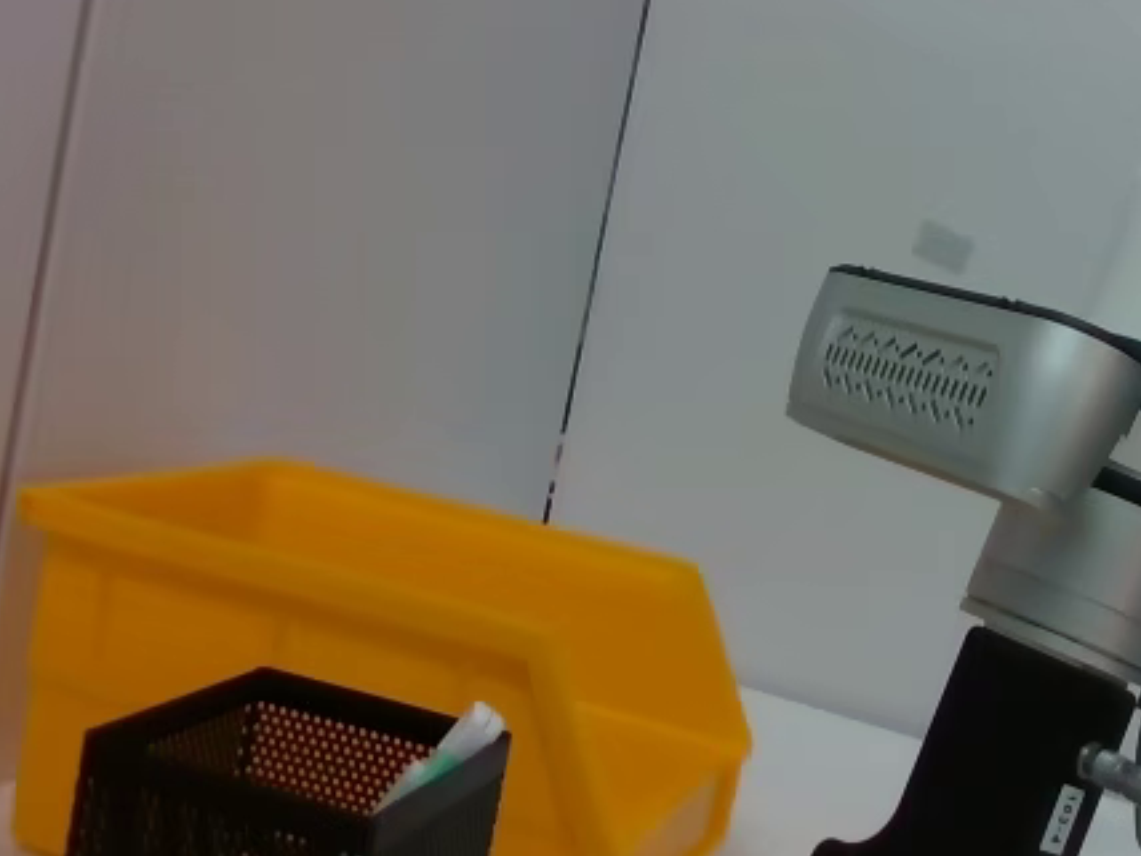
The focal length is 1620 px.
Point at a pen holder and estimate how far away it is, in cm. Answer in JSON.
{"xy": [270, 854], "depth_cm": 34.3}
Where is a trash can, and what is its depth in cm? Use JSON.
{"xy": [377, 604], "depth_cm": 47.9}
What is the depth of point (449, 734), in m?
0.389
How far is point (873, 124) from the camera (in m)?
0.880
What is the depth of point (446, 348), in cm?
79.4
